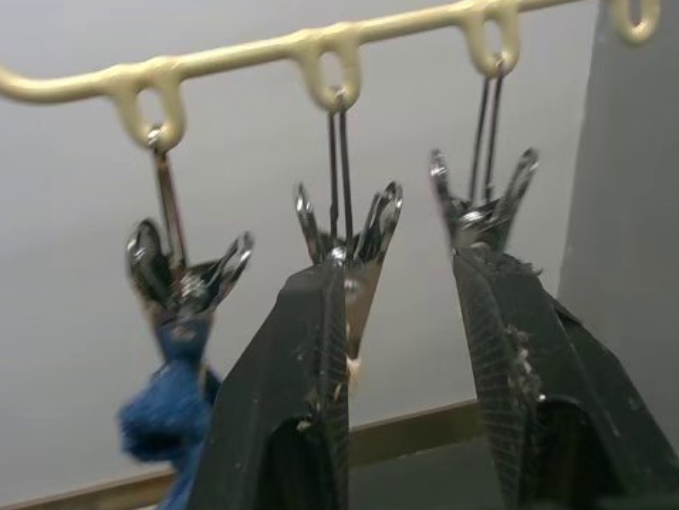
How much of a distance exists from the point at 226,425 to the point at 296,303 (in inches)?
0.90

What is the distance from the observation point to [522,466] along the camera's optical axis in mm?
67

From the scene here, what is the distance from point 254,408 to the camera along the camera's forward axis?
0.223 ft

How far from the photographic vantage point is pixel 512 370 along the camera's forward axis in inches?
2.75

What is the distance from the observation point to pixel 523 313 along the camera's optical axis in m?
0.077

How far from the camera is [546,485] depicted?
6.6 centimetres

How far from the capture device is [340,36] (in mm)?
181

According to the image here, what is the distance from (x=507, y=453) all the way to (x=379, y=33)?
15.3 cm

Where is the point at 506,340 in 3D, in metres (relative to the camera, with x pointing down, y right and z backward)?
(0.011, 0.022, -0.073)

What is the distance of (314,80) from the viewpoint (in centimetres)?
19.0

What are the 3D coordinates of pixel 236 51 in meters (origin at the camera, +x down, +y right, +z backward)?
(-0.066, -0.033, -0.180)

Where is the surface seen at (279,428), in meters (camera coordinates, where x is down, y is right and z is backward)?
(0.020, -0.007, -0.066)

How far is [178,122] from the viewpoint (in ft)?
0.629

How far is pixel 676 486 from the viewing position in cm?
5.8
